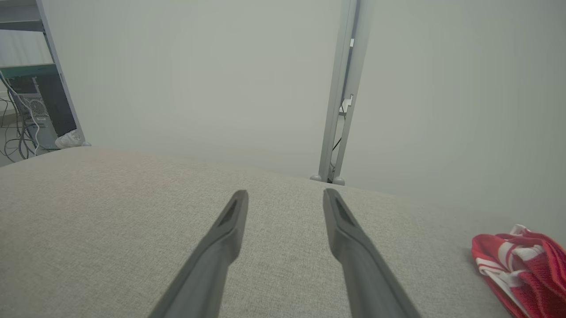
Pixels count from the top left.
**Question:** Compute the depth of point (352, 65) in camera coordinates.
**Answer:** approximately 57.2 centimetres

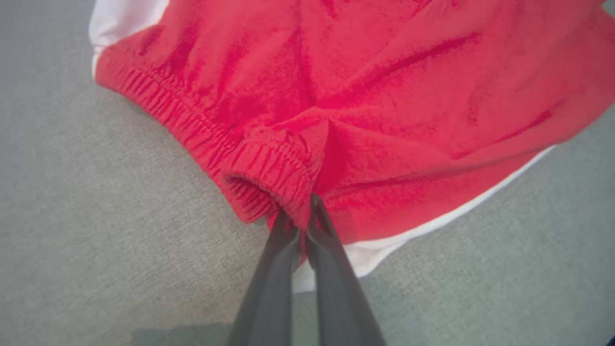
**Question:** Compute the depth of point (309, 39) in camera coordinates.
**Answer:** approximately 12.9 centimetres

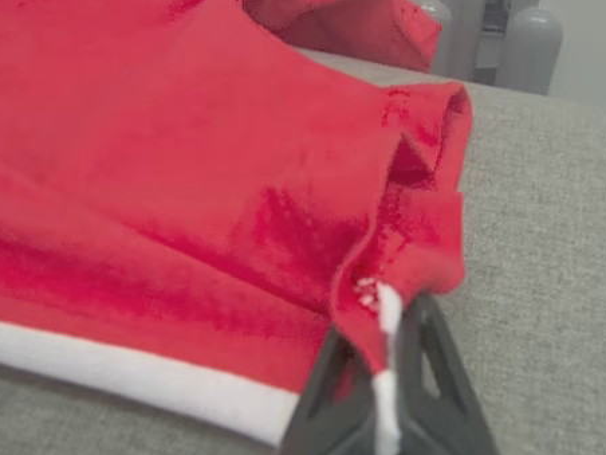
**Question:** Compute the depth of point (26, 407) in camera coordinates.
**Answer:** approximately 14.3 centimetres

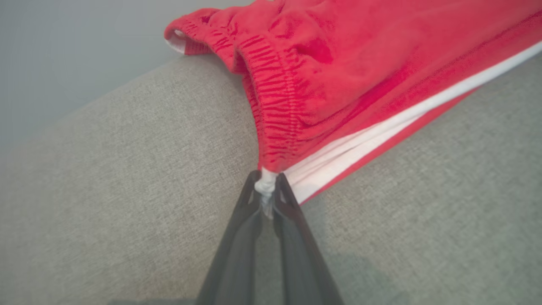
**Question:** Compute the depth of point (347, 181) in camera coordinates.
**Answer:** approximately 11.8 centimetres

